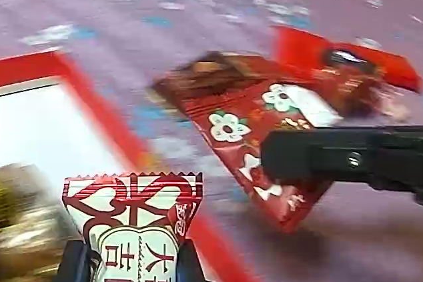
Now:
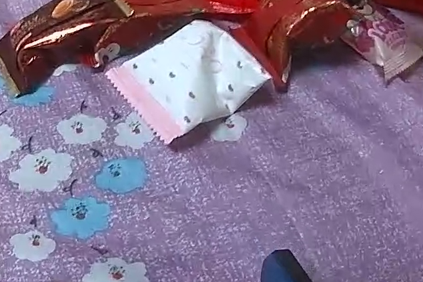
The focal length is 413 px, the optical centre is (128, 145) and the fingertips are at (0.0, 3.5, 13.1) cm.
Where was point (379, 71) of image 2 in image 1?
[387, 119]
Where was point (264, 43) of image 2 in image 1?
[329, 99]
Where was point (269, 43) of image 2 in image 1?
[332, 99]
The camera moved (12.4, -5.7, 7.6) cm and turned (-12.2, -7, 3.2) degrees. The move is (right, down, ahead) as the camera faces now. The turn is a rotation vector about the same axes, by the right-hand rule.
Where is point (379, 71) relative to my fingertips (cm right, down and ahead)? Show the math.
Same point in image 1: (387, 119)
Lens distortion: too large to triangulate
Depth by eye ≈ 19.2 cm
Right of the camera ≈ 13.7 cm
Down from the camera ≈ -4.0 cm
Offset = (right, down, depth) - fingertips = (13.7, -4.0, 19.2) - (0.0, 3.5, 13.1) = (13.7, -7.5, 6.1) cm
Is that point where the fingertips would close? no
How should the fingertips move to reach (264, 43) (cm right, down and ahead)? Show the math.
Same point in image 1: (329, 99)
Lens distortion: too large to triangulate
Depth by eye ≈ 18.9 cm
Right of the camera ≈ 6.6 cm
Down from the camera ≈ -5.0 cm
Offset = (right, down, depth) - fingertips = (6.6, -5.0, 18.9) - (0.0, 3.5, 13.1) = (6.6, -8.5, 5.8) cm
Is that point where the fingertips would close? no
